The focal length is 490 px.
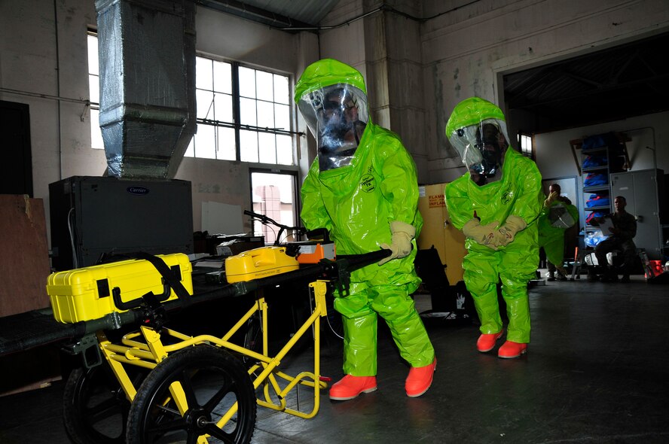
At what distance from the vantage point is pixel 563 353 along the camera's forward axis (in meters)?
3.40

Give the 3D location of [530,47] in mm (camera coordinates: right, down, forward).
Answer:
(2903, -2591, 7289)

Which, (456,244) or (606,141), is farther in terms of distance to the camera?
(606,141)

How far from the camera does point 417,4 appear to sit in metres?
8.49

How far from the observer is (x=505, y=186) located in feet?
10.8

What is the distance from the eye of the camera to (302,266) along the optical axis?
7.50 ft

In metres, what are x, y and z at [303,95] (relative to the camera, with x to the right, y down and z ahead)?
(-0.17, -0.70, 2.73)

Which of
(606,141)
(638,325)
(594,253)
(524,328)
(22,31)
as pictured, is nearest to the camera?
(524,328)

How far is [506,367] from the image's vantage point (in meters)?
3.12

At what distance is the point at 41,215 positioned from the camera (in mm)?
3658

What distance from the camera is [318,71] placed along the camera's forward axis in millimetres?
2664

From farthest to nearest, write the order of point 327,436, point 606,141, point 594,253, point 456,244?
point 606,141 > point 594,253 > point 456,244 > point 327,436

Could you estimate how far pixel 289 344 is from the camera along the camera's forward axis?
2160mm

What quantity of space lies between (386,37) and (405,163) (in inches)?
231

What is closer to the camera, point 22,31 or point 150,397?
point 150,397

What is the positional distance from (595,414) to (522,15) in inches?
261

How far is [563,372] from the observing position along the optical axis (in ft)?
9.66

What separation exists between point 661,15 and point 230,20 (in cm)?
587

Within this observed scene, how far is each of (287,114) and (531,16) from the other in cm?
405

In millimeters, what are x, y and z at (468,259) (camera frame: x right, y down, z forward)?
(954, 266, 3516)

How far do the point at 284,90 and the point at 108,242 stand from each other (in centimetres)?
533

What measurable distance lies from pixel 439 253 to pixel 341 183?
4.56 meters

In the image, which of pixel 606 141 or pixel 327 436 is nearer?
pixel 327 436
